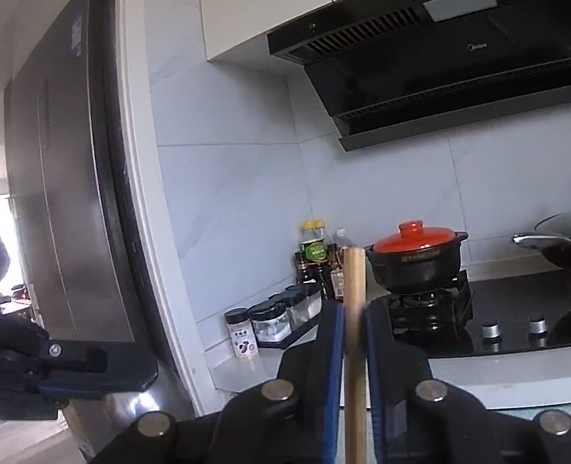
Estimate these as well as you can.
How far does the camera sit from the surface at (x=320, y=136) (millimeters)?
about 1259 millimeters

Between the wooden chopstick seen at (x=356, y=444) and the fridge seen at (x=57, y=197), how much farther out is the latter (millimeters)?
about 982 millimeters

Next, the distance between the surface at (x=568, y=387) and the red-lidded pot seen at (x=414, y=255). (in millimeters)
about 424 millimeters

What's the z-distance of the surface at (x=315, y=235) from the camera (millimeters)?
about 1226 millimeters

Guess how far the red-lidded pot seen at (x=414, y=255) is from the lens. (in millimeters)
about 801 millimeters

Is the surface at (x=464, y=276) nearer to the point the photo was taken from than the surface at (x=568, y=387)?
no

Q: distance between the fridge seen at (x=57, y=197) and the wooden chopstick seen at (x=356, y=444) (millimeters)?
about 1235 millimeters

how far the surface at (x=315, y=235) from the surface at (x=320, y=136)
(in millimeters)
about 317 millimeters

